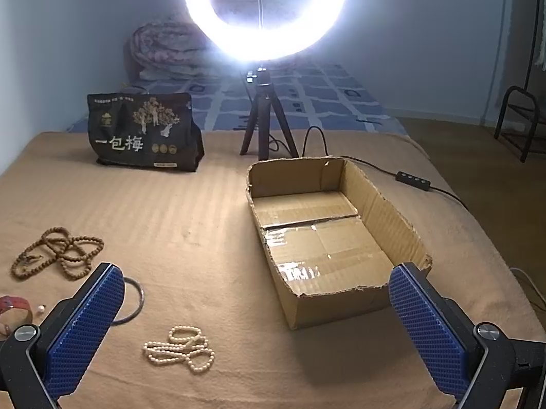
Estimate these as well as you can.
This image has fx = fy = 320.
[INFO] the cardboard box at (333,238) / the clothes rack at (513,136) distance: 205.2 cm
[INFO] which nearer the clothes rack or the cardboard box at (333,238): The cardboard box
[INFO] the cardboard box at (333,238) width (real): 18.0 cm
